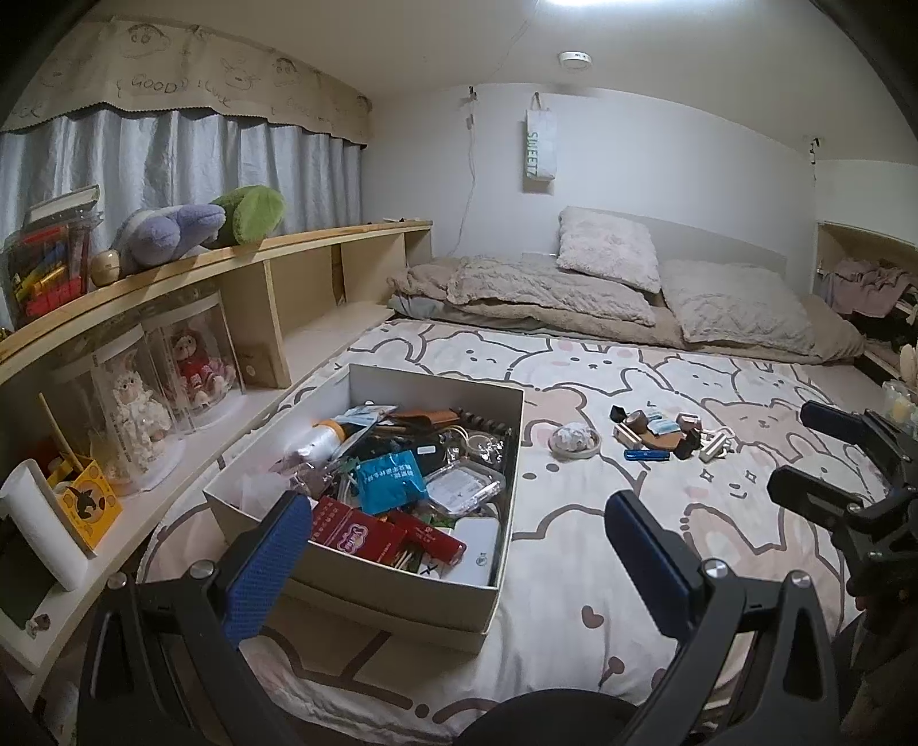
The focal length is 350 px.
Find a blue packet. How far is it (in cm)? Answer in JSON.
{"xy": [390, 480], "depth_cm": 32.9}
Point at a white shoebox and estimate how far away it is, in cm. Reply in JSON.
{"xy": [431, 610], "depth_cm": 22.8}
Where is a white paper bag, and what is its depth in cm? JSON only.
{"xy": [540, 120], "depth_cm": 100.9}
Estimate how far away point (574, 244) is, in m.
1.104
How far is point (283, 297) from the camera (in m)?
0.921
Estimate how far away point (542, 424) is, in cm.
61.7
